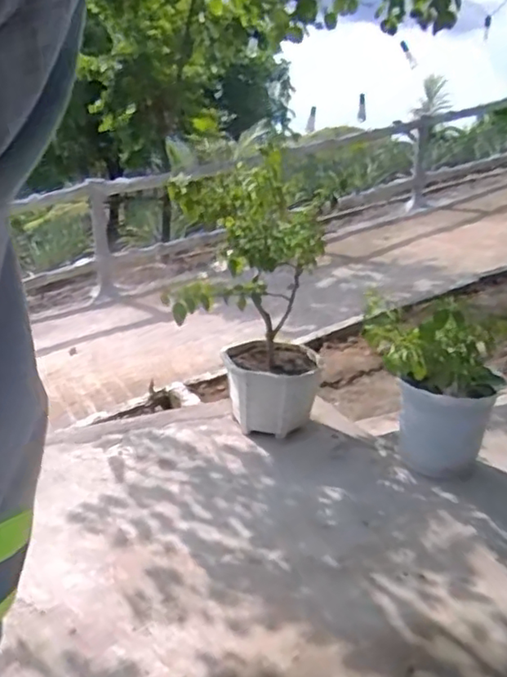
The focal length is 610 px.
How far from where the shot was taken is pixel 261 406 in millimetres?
1741

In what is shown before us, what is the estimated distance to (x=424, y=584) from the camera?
4.049 feet

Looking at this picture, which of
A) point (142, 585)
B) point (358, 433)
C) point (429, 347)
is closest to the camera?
point (142, 585)

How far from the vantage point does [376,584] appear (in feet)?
4.04

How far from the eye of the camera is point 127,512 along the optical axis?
1435 mm

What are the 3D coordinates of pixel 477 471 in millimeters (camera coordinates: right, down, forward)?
(659, 394, 1743)

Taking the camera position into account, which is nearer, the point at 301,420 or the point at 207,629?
the point at 207,629

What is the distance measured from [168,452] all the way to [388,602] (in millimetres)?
769

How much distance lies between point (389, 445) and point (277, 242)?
69.9 centimetres

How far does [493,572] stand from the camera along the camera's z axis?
129.6cm

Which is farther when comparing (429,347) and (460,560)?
(429,347)

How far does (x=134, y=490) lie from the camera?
152.7 centimetres

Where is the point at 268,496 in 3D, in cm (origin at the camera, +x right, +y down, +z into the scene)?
(3.8, 40.6, 151.9)

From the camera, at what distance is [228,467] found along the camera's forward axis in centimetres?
163.3

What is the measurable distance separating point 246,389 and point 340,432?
0.35 metres

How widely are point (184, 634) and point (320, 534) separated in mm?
429

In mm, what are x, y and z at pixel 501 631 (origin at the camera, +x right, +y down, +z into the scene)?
(479, 566, 1119)

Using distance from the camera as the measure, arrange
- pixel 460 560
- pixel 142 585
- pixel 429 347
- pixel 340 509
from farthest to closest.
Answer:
pixel 429 347 → pixel 340 509 → pixel 460 560 → pixel 142 585

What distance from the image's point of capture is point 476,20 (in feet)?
7.79

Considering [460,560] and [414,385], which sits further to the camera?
[414,385]

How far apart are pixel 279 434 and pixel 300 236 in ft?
1.86

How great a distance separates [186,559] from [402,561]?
478 millimetres

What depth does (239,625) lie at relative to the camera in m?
1.10
